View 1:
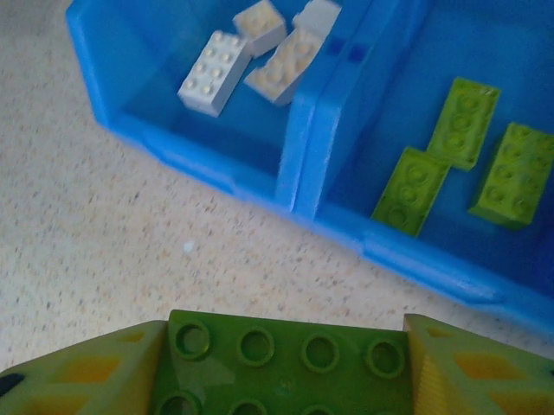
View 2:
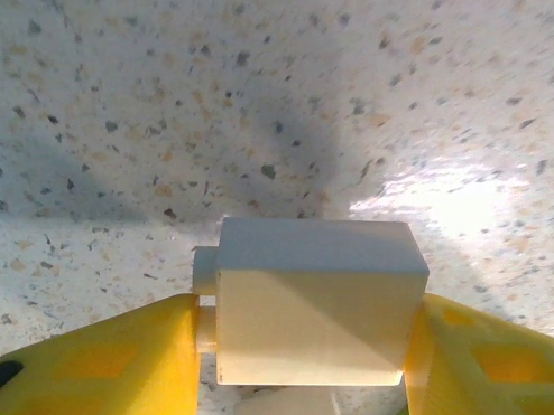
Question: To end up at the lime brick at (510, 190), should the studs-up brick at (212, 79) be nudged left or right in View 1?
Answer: right

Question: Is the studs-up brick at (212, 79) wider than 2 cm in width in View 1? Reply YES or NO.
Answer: YES

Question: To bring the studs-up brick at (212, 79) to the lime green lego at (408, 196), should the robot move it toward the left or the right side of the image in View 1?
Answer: right

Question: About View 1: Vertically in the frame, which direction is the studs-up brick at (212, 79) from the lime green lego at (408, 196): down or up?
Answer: up

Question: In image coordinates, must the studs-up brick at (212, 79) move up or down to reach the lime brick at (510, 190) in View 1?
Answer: down

